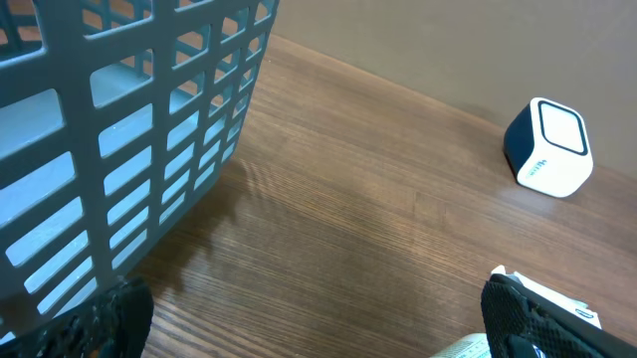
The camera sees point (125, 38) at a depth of 98 millimeters.
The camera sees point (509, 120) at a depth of 582 millimeters.
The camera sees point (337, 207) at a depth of 324 millimeters.
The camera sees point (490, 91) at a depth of 560 millimeters.
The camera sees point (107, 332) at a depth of 75 millimeters.
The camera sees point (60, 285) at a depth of 143 millimeters.
